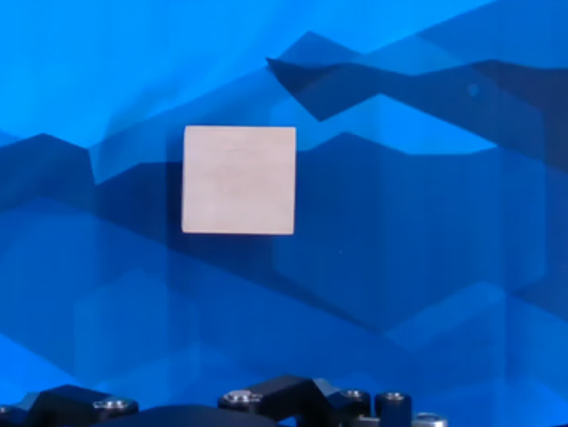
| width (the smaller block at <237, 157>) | 0.061 meters |
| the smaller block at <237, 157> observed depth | 0.391 meters |
